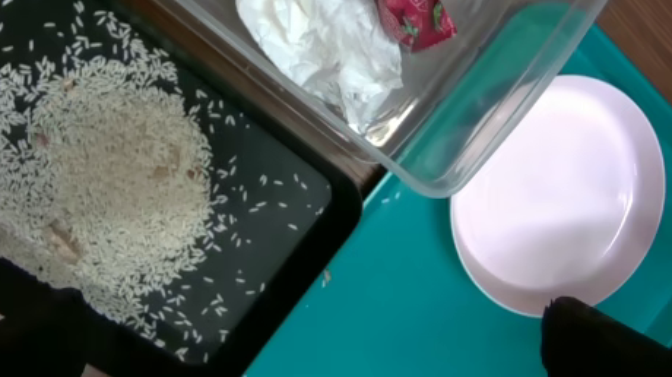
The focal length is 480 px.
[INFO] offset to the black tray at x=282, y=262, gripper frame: Left: 1 inch, down: 6 inches and forward: 8 inches
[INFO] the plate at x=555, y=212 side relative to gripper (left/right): Right
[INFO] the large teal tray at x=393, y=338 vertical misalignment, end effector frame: Down: 9 inches
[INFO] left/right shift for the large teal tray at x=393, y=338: Right: 2 inches
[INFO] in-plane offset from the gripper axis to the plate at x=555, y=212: Right: 7 inches and down: 6 inches
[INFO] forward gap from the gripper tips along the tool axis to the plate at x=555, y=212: 10 inches
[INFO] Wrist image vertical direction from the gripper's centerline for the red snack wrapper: Up
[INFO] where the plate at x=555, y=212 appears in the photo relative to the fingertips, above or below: Above
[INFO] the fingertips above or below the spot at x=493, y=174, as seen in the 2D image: Below
